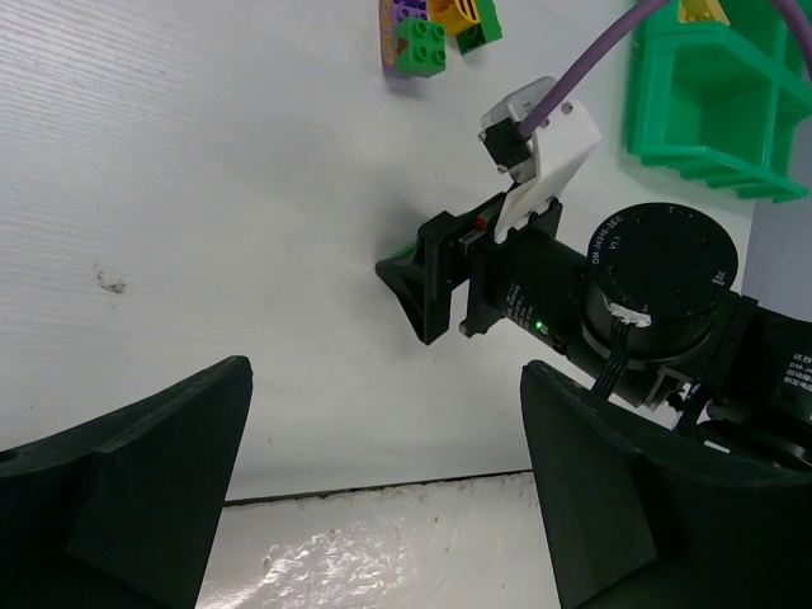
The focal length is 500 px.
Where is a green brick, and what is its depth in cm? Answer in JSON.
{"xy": [419, 38], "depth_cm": 34.0}
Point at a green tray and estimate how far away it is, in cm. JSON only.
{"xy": [720, 98], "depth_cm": 59.2}
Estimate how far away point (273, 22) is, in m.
0.321
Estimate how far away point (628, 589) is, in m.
0.079
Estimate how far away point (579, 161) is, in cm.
25.2
